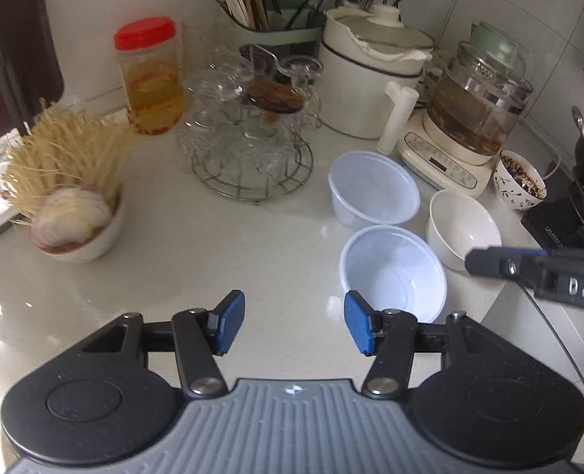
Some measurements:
Operator: Quick check: how far is pixel 475,280 from the white ceramic bowl at pixel 462,229?
[a] 0.05 metres
[b] 0.08 metres
[c] 0.03 metres
Robot: b
Operator: What depth does the camera see the white pot at pixel 370,77 at?
[a] 0.37 metres
[b] 0.79 metres
Robot: a
Operator: Between pixel 174,328 and the white ceramic bowl at pixel 462,229, which is nearer the lens?
[a] pixel 174,328
[b] the white ceramic bowl at pixel 462,229
Robot: a
Operator: Measured from the camera, is pixel 527,188 farther than pixel 335,265?
[a] Yes
[b] No
Robot: a
Operator: Find the distance between the red-lidded jar at pixel 149,77 and the camera.
[a] 0.35 metres
[b] 0.20 metres
[c] 0.12 metres
Robot: a
Operator: Tell me the distance from the viewpoint to pixel 198,129.
[a] 0.15 metres
[b] 0.30 metres
[c] 0.08 metres
Robot: b
